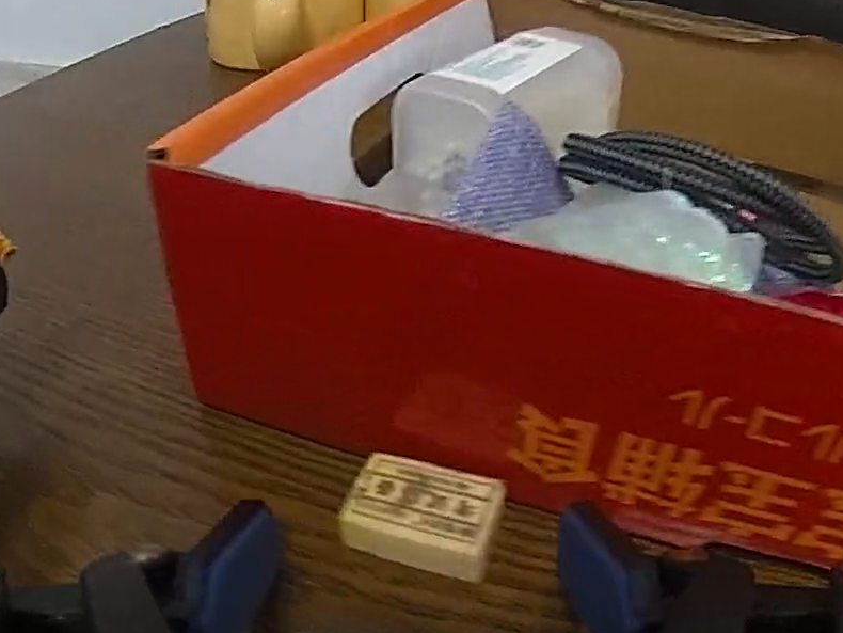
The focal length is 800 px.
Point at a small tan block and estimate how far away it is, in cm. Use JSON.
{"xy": [422, 516], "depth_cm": 16.1}
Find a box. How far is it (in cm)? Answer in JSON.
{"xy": [706, 414], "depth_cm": 14.0}
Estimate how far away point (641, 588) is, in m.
0.094
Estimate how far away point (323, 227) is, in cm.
15.0
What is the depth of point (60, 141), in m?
0.357
